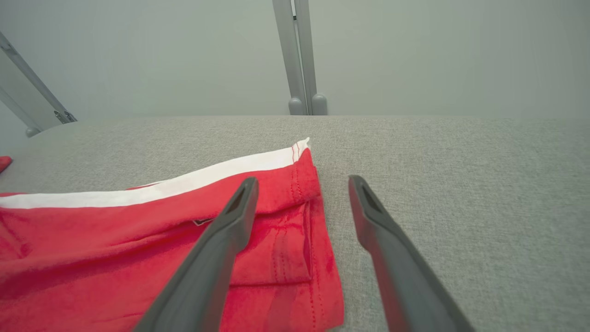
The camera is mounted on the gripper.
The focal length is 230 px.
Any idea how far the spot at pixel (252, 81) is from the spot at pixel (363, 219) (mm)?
605
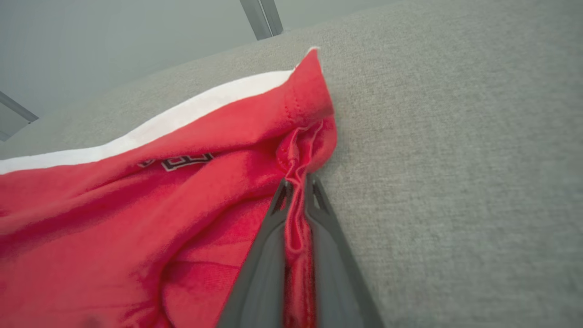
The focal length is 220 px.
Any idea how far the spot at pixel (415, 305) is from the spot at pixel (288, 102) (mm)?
92
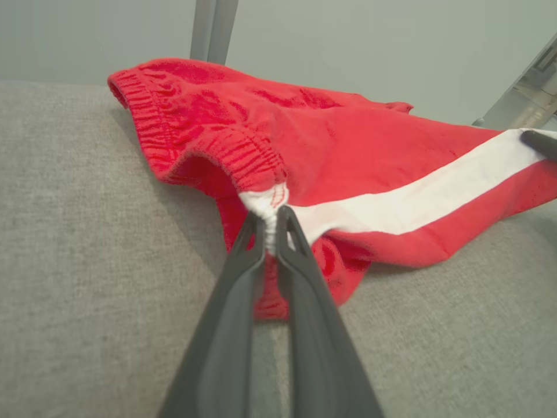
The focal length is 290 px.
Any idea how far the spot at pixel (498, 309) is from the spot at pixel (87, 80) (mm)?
591
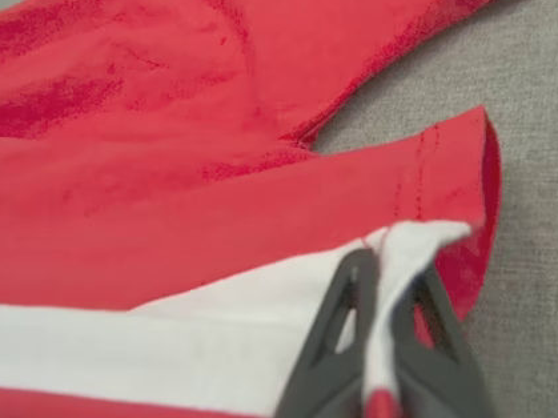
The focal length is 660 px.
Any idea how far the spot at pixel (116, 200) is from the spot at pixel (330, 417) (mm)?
152
